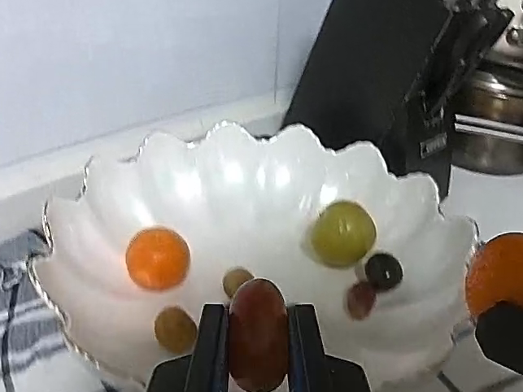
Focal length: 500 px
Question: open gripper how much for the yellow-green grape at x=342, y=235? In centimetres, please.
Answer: 4.9 centimetres

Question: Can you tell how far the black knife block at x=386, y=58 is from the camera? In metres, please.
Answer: 0.377 metres

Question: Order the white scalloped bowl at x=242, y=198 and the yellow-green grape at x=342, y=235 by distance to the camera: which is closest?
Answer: the yellow-green grape

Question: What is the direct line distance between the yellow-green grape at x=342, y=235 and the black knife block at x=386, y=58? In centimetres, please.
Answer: 14.5 centimetres

